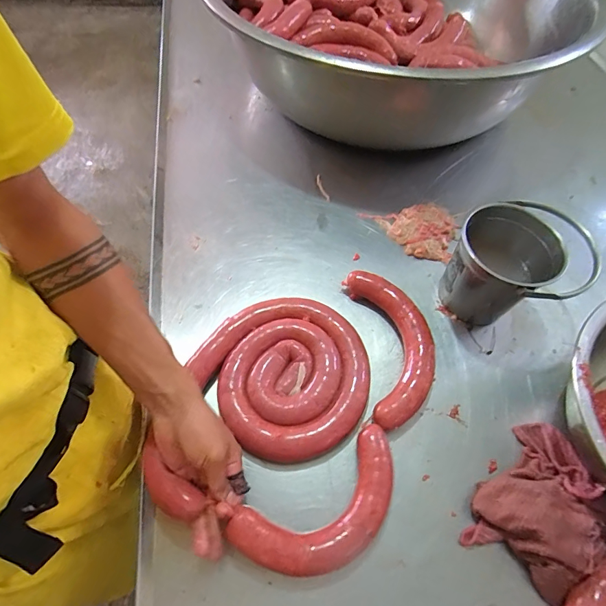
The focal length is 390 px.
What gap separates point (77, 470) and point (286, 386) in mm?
245

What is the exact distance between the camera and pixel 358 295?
2.005 feet

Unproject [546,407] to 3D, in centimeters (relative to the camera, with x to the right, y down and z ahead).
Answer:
(33.1, 14.1, 53.3)

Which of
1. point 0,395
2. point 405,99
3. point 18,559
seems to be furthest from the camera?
point 405,99

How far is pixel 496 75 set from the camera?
54.8cm

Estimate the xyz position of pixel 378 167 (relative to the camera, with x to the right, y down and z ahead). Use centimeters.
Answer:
(14.8, -26.4, 76.5)

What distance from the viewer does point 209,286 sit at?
622 mm

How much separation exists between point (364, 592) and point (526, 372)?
35.9 centimetres

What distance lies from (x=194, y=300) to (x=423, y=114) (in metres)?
0.49

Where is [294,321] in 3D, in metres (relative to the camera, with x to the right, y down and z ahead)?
(-0.012, 0.027, 0.559)

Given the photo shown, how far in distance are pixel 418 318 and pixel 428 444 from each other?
17.2cm

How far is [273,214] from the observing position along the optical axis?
2.334ft

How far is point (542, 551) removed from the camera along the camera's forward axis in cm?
41.3

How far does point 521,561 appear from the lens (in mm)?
434

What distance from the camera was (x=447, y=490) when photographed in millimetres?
480

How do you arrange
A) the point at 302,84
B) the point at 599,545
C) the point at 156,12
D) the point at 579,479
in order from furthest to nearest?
the point at 156,12 > the point at 302,84 > the point at 579,479 > the point at 599,545

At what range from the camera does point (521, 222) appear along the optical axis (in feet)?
1.79

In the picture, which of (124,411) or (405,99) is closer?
(124,411)

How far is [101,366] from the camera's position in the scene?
44.8 centimetres

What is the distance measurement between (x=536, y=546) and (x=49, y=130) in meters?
0.59

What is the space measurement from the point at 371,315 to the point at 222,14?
0.53 meters

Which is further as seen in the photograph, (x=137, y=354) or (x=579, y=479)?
(x=579, y=479)

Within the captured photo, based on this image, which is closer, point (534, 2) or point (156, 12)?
point (534, 2)
